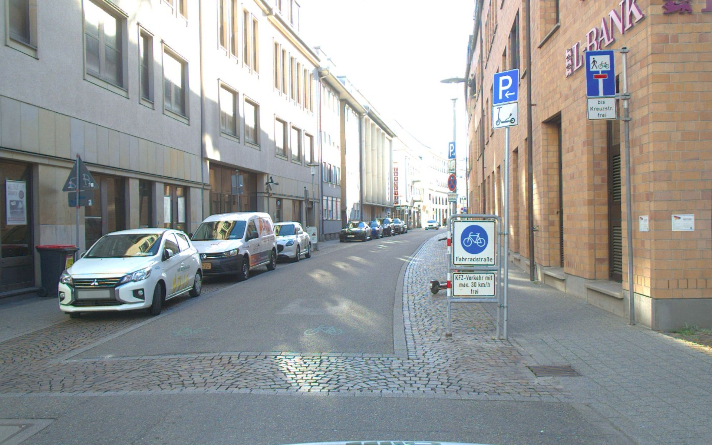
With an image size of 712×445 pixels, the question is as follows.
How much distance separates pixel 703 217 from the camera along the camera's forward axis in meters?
8.04

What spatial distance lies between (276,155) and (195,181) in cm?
1107

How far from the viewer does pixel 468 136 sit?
49.1m

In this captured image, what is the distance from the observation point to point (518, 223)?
1957 centimetres

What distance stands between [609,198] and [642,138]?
234 cm

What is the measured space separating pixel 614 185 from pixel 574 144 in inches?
49.8

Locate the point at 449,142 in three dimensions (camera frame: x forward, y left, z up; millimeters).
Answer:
(14806, -2170, 1809)

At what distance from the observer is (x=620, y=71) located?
887cm

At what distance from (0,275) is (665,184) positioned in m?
11.9

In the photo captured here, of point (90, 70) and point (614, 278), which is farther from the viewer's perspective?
point (90, 70)

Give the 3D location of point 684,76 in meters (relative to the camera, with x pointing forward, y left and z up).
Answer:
(8.01, -4.32, 1.81)

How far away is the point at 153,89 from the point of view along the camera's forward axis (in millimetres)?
18820

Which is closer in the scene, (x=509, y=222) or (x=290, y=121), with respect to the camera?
(x=509, y=222)

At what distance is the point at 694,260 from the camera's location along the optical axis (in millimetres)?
8029

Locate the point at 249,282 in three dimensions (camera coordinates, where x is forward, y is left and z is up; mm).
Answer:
(15603, 2940, -1572)

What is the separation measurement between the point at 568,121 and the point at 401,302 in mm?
4739

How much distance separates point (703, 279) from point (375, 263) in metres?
13.3

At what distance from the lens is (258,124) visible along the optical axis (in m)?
30.2

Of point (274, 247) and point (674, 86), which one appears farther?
point (274, 247)

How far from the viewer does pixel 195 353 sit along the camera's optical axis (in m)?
7.28

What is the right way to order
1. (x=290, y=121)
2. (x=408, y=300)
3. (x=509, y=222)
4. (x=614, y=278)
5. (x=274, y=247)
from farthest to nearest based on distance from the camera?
(x=290, y=121), (x=509, y=222), (x=274, y=247), (x=408, y=300), (x=614, y=278)

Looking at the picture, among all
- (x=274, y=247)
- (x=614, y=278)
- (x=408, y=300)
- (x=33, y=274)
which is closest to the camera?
(x=614, y=278)

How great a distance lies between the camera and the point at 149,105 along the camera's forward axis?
18.4 m
